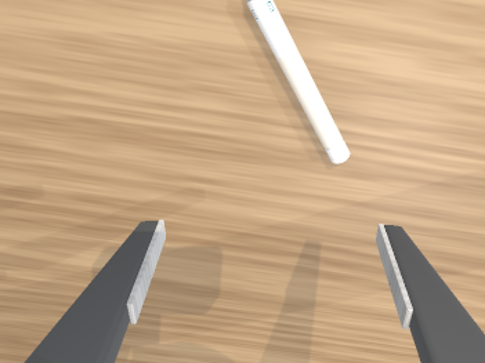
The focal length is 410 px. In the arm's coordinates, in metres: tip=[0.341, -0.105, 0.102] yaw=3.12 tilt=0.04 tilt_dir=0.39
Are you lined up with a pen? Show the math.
Pen: pixel (293, 65)
Going straight down, the gripper lands at: (276, 138)
Error right in the picture ≈ 0.006 m
Error up in the picture ≈ 0.043 m
Picture right, in the arm's axes = (cos(yaw), sin(yaw)) = (cos(3.12), sin(3.12)) = (-1.000, 0.022)
Picture up, in the arm's axes = (-sin(yaw), cos(yaw)) = (-0.022, -1.000)
Move = error right × picture right + error up × picture up = 0.006 × (-1.000, 0.022) + 0.043 × (-0.022, -1.000) = (-0.007, -0.043) m
New position = tip + move = (0.341, -0.105) + (-0.007, -0.043) = (0.334, -0.148) m
Length of the move = √((-0.007)² + (-0.043)²) = 0.044 m
Lined up (within 0.02 m)? 0.044 ≥ 0.02, so no
